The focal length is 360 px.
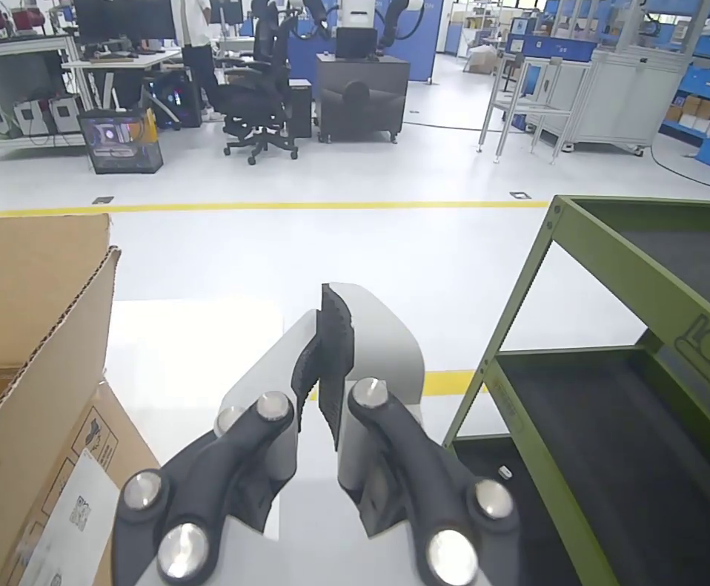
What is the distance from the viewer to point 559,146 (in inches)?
128.41

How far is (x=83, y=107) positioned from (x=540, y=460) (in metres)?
3.893

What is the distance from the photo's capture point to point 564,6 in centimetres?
409.5

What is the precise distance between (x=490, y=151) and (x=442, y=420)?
2.951 m

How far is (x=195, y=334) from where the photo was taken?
19.48 inches

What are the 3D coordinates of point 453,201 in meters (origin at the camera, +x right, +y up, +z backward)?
(0.641, 0.609, -2.487)

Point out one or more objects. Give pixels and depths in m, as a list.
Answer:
- green cart (642, 409): 0.686 m

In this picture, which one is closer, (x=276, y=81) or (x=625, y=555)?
(x=625, y=555)

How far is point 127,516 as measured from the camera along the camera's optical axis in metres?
0.059

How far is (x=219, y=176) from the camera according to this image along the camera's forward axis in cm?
260.1

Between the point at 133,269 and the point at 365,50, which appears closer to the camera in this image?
the point at 133,269

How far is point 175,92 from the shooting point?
330.2 cm

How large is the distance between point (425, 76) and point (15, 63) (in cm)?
448.0

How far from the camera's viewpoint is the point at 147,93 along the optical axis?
3052mm

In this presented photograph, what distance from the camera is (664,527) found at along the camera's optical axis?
505 millimetres

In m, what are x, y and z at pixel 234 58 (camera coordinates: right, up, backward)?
(-1.003, 1.928, -2.892)

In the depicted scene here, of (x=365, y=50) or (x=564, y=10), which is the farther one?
(x=564, y=10)

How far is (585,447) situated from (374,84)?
9.758 ft
